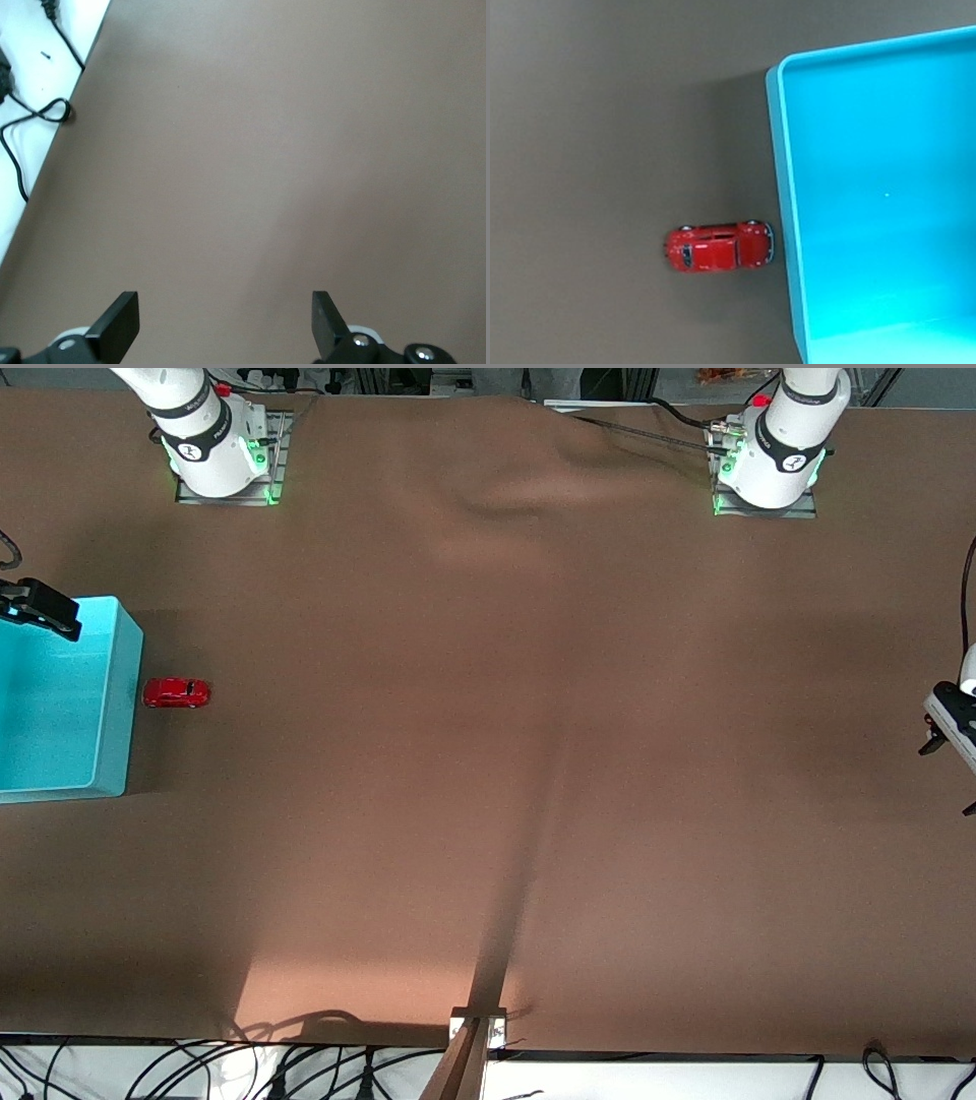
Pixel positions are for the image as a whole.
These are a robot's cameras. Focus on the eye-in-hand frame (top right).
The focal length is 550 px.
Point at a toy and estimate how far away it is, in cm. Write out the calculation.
Position in the image: (720, 247)
Edges: (664, 252), (773, 244)
Size in pixels = sqrt((773 - 664)^2 + (252 - 244)^2) = 109 px
True size: about 10.9 cm
Depth = focal length * true size / size in pixels = 550 * 10.9 / 109 = 55.0 cm
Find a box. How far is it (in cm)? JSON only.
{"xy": [789, 212], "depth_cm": 50.1}
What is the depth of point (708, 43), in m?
0.523
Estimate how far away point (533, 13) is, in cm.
51.4
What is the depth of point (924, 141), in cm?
54.9
